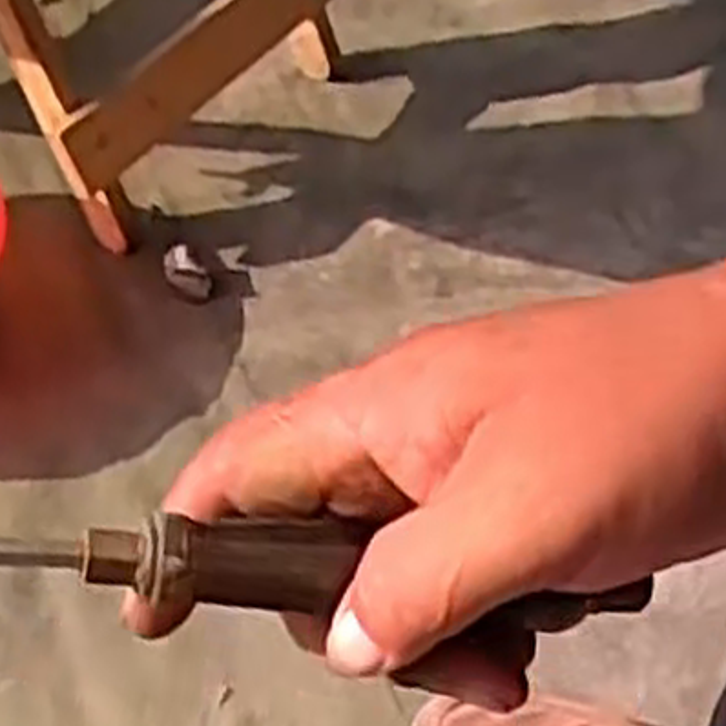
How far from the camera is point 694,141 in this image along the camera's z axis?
1116 millimetres

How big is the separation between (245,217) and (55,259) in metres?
0.146

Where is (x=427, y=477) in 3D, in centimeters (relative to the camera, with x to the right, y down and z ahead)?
(1.3, 2.3, 29.3)

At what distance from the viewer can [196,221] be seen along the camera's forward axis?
3.423ft

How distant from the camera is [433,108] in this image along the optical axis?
44.98 inches

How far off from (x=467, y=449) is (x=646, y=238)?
2.594ft

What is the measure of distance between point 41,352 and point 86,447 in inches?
2.88

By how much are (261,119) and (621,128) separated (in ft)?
0.902

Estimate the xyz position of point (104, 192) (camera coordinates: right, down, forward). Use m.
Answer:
(-0.178, -0.117, 0.996)

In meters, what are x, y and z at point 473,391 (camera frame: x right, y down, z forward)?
(0.022, 0.006, 0.285)

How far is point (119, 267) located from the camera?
1.016 meters

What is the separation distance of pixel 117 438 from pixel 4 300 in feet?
0.398

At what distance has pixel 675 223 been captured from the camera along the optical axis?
1053mm

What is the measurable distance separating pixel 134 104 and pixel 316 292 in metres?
0.175

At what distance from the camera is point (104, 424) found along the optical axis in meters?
0.944

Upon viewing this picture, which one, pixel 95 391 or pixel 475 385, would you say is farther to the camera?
pixel 95 391

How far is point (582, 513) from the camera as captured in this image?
270 millimetres

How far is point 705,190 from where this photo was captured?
3.461 feet

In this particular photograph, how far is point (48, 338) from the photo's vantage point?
96.3cm
